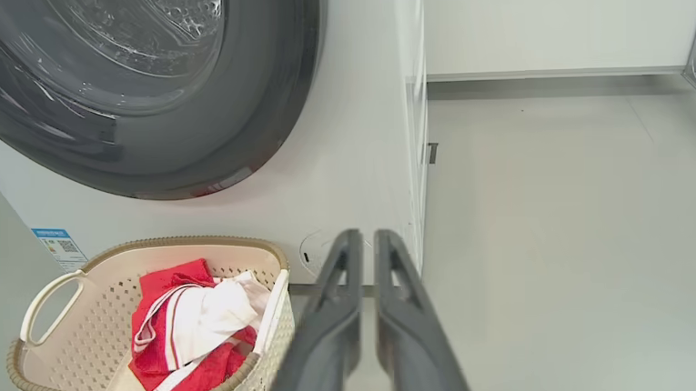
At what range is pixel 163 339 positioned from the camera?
50.8 cm

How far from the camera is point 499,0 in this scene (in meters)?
0.99

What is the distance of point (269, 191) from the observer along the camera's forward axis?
1.871 feet

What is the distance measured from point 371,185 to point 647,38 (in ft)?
2.70

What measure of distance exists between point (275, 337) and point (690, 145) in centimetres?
91.6

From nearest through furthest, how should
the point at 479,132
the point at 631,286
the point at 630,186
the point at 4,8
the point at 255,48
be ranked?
the point at 255,48 → the point at 4,8 → the point at 631,286 → the point at 630,186 → the point at 479,132

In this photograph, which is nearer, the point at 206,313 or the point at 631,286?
the point at 206,313

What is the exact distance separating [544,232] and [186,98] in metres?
0.59

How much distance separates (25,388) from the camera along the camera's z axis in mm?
429

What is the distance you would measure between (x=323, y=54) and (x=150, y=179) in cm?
25.4

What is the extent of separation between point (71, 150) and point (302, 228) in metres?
0.29

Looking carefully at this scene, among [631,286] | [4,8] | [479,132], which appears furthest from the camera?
[479,132]

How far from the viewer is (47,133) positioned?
20.66 inches

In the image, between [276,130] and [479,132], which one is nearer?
[276,130]

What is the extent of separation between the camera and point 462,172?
926mm

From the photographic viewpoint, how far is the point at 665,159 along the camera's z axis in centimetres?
87.4

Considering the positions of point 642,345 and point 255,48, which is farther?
point 642,345

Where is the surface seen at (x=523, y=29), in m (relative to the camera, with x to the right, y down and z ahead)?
(0.385, -0.367, 1.013)

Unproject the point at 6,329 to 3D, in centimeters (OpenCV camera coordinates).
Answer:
(-57.2, 22.3, 72.1)

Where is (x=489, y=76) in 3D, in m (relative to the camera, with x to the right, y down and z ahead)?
(0.338, -0.287, 1.098)

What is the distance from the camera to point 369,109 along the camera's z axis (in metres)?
0.48

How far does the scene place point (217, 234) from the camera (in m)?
0.63

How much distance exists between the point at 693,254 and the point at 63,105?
0.89 m
